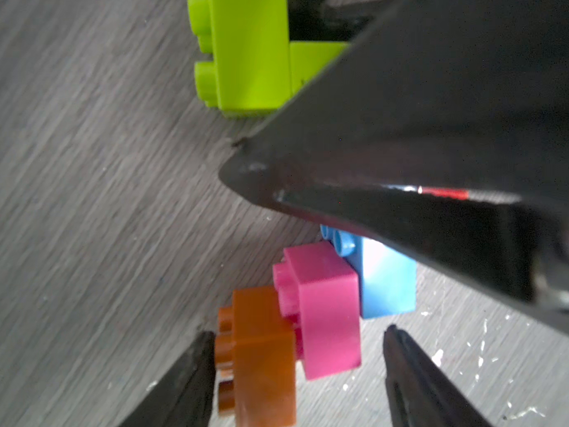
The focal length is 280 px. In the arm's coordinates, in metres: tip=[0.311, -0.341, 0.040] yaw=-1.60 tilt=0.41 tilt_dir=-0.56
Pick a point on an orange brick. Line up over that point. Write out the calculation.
Orange brick: at (263, 363)
Going straight down, the gripper lands at: (295, 349)
Error right in the image ≈ -0.012 m
Error up in the image ≈ 0.006 m (as if seen from straight overhead; perspective puts the point's pixel below the landing spot)
Image right, in the arm's axes = (cos(yaw), sin(yaw)) = (cos(-1.60), sin(-1.60)) = (-0.029, -1.000)
Image up, in the arm's axes = (-sin(yaw), cos(yaw)) = (1.000, -0.029)
Move = error right × image right + error up × image up = -0.012 × (-0.029, -1.000) + 0.006 × (1.000, -0.029) = (0.006, 0.012) m
Target = tip + move = (0.311, -0.341) + (0.006, 0.012) = (0.317, -0.329) m
Distance to move = √(0.006² + 0.012²) = 0.013 m
Lined up before moving (within 0.02 m)? 0.013 < 0.02, so yes
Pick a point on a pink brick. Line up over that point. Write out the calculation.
Pink brick: at (323, 308)
Going straight down, the gripper lands at: (295, 349)
Error right in the image ≈ 0.005 m
Error up in the image ≈ 0.020 m
Image right, in the arm's axes = (cos(yaw), sin(yaw)) = (cos(-1.60), sin(-1.60)) = (-0.029, -1.000)
Image up, in the arm's axes = (-sin(yaw), cos(yaw)) = (1.000, -0.029)
Move = error right × image right + error up × image up = 0.005 × (-0.029, -1.000) + 0.020 × (1.000, -0.029) = (0.020, -0.006) m
Target = tip + move = (0.311, -0.341) + (0.020, -0.006) = (0.331, -0.347) m
Distance to move = √(0.020² + (-0.006)²) = 0.021 m
Lined up before moving (within 0.02 m)? 0.021 ≥ 0.02, so no
